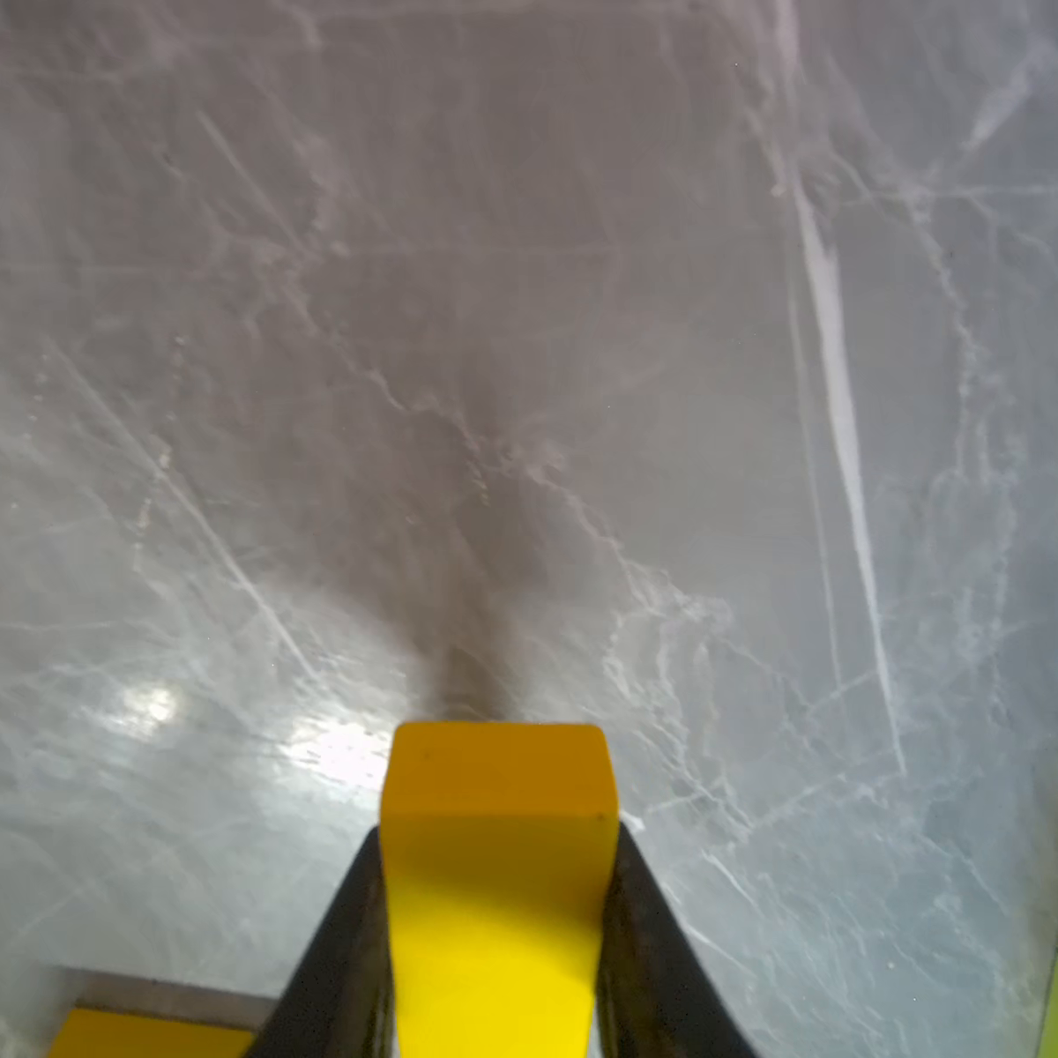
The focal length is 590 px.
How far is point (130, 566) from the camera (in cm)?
10.5
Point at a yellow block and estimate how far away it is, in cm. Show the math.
Position in the image: (497, 824)
Endpoints: (386, 890), (606, 890)
Size in pixels = 606 - 386 = 220 px
Real size ≈ 3.0 cm
Distance from the camera = focal length × real size / size in pixels = 590 × 3.0 / 220 = 8.0 cm
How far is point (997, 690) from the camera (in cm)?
14.6
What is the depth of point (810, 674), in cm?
13.6
